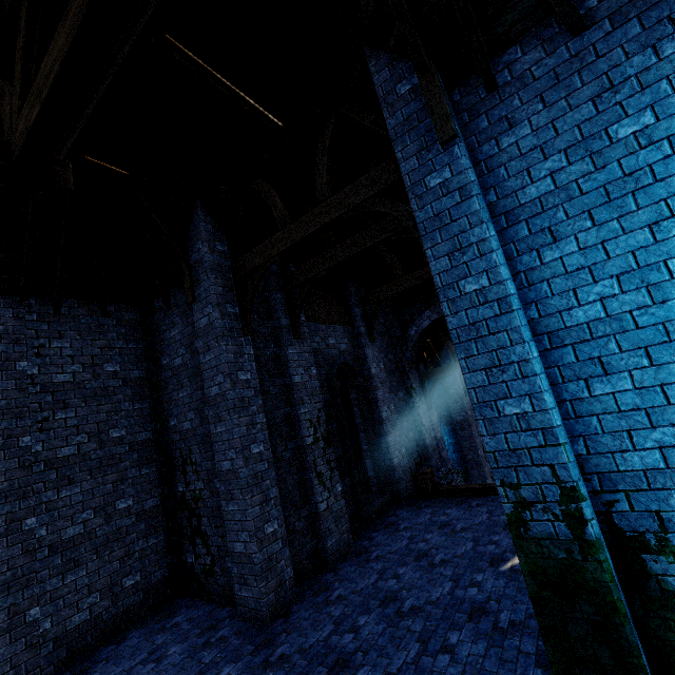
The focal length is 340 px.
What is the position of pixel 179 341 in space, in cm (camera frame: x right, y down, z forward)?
(-384, 9, 823)

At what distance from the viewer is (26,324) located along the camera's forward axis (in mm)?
7082

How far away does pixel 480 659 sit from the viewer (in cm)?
415

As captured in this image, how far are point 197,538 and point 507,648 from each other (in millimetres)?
6248

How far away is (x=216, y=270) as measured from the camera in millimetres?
7312

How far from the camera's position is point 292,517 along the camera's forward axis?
7328mm

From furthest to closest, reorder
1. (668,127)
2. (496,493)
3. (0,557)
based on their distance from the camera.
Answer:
1. (496,493)
2. (0,557)
3. (668,127)

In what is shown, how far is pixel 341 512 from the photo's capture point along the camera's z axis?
8.16m

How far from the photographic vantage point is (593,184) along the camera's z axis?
3668 mm

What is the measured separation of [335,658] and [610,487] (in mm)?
4270

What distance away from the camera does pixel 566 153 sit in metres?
3.81

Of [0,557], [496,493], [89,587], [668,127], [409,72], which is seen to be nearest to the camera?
[668,127]

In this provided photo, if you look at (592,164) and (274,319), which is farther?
(274,319)

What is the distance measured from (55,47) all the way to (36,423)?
6713mm

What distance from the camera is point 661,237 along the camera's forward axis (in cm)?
334

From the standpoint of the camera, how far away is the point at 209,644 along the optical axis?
570 cm

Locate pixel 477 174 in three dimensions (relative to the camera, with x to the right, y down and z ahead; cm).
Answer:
(181, -211, 436)

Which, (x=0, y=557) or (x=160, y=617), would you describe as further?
(x=160, y=617)

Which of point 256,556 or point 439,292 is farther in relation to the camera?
point 256,556

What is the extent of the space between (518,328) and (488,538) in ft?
18.3

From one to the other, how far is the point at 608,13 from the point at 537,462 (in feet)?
16.1

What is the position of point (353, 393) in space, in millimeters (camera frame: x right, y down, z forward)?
(515, 1776, 10625)

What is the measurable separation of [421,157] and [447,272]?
64.0 inches
